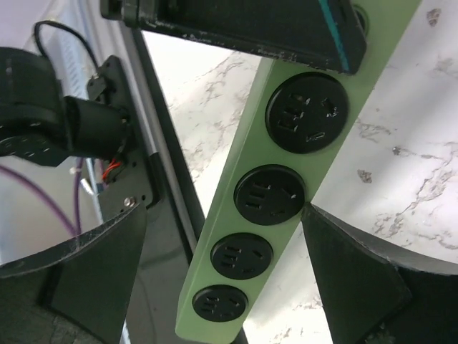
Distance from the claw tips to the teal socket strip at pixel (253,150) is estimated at 3.9 cm.
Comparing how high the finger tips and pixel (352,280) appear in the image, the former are higher.
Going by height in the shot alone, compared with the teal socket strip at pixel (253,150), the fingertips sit lower.
